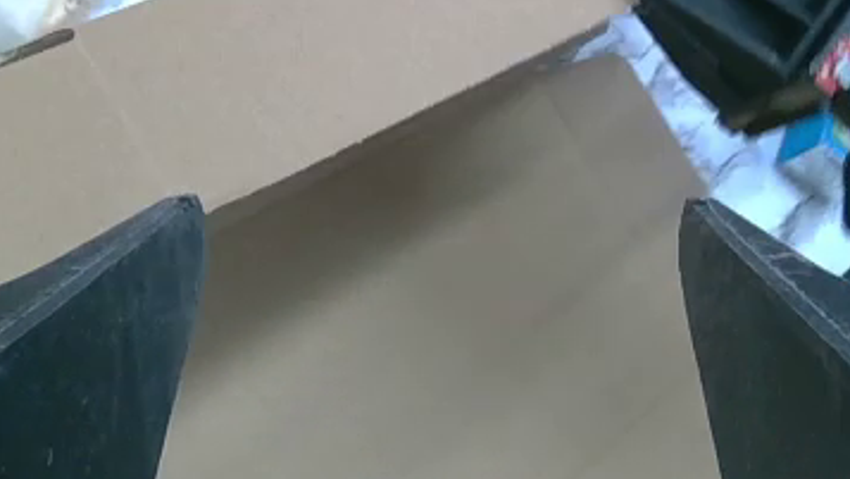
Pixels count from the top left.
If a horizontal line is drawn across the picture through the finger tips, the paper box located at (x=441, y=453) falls below it.
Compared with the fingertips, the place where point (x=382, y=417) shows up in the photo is lower.
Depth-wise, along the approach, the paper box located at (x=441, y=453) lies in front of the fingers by 6.6 centimeters.
